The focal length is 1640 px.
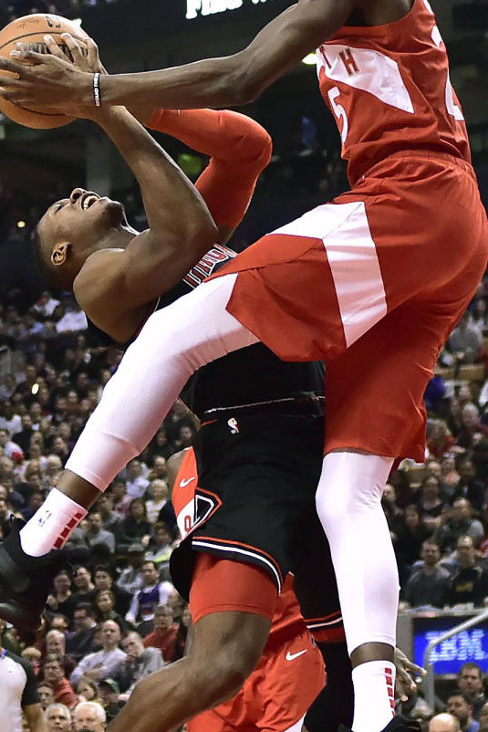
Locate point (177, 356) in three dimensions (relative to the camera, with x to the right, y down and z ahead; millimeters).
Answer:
(-166, -24, 4083)

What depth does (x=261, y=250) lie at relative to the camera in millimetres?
4041

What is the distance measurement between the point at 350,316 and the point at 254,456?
0.53 meters

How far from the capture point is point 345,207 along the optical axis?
4.03 m

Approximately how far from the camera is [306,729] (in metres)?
4.57

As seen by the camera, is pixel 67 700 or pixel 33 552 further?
pixel 67 700

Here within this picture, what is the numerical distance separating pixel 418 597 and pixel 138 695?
9060 mm

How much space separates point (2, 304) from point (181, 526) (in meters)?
22.2

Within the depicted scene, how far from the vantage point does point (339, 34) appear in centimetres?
415

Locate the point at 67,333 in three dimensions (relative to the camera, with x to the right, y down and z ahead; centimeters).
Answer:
(-261, -48, 2434)

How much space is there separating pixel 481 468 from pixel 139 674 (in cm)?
422

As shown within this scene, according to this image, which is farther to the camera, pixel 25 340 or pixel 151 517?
pixel 25 340

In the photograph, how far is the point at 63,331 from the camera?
2450 centimetres

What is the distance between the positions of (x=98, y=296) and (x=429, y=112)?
105 cm

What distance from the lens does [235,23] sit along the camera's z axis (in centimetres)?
2594

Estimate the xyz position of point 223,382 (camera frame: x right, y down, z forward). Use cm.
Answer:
(-6, 4, 436)

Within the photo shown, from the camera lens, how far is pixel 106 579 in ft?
47.7

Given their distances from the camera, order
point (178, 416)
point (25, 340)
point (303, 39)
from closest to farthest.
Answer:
point (303, 39) < point (178, 416) < point (25, 340)

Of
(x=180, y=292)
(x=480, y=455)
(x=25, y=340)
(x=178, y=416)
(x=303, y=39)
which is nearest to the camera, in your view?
(x=303, y=39)

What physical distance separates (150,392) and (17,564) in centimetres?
55

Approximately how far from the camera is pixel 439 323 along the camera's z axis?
167 inches

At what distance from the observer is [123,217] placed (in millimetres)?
4913

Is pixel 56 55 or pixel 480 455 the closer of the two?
pixel 56 55
